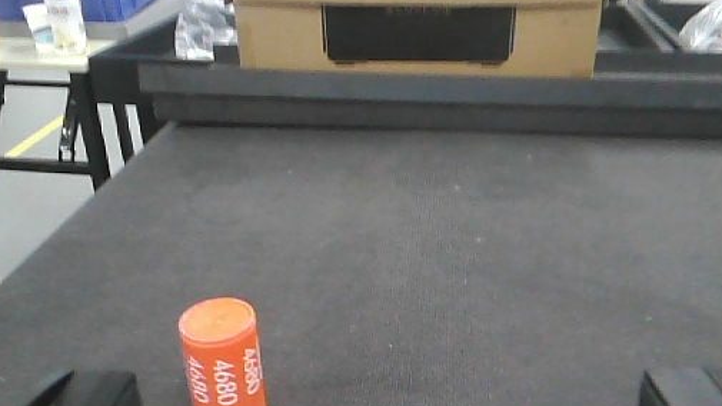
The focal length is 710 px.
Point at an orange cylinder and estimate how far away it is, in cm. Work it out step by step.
Pixel: (218, 328)
Edge pixels: (185, 374), (260, 362)
Size in pixels = √((260 - 185)² + (374 - 362)²) = 76 px
True size ≈ 4.6 cm
Depth = focal length · true size / size in pixels = 710 · 4.6 / 76 = 43.0 cm
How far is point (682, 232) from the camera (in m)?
0.70
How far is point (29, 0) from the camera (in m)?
1.54
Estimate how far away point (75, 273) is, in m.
0.64
